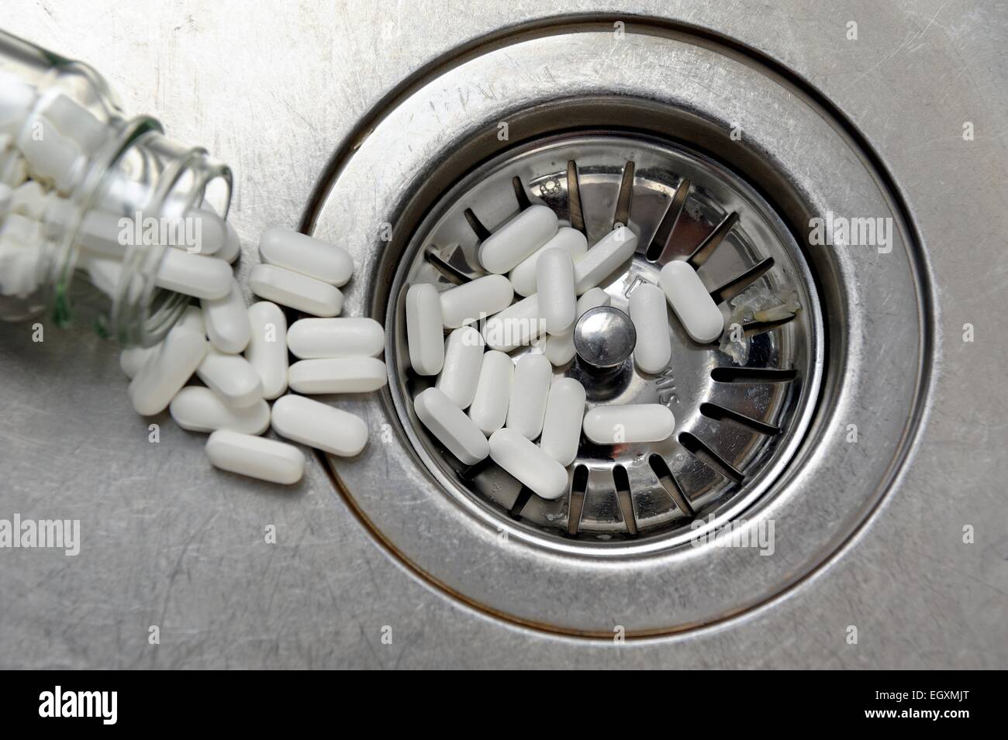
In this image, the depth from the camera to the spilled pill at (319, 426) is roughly 21.4 centimeters.
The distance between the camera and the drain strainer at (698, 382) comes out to 23.9 centimeters.
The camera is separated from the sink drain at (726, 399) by 23.7 centimeters.
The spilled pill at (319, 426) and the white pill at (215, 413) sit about 1.8 centimeters from each other.
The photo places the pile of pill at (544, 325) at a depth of 23.5 centimeters.
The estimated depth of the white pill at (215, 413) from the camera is 21.5 centimeters.
